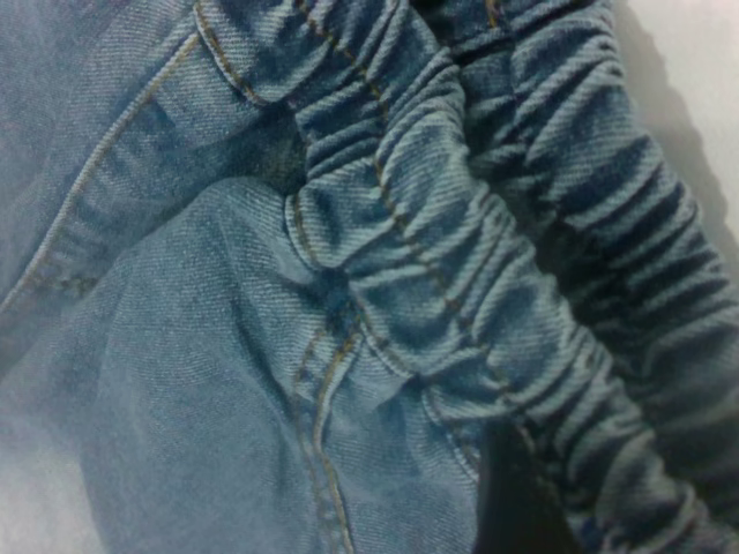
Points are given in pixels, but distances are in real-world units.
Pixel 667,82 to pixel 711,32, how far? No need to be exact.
1 centimeter

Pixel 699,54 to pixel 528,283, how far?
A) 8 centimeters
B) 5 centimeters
B)

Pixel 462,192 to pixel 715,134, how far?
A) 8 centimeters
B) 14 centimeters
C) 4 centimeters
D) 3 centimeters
C)

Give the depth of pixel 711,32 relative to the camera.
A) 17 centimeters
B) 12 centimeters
B)

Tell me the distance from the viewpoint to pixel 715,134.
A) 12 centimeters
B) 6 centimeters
A)

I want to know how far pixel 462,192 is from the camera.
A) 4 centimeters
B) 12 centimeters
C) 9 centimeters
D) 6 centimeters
B)

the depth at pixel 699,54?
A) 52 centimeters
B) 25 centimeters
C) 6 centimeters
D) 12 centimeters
D)

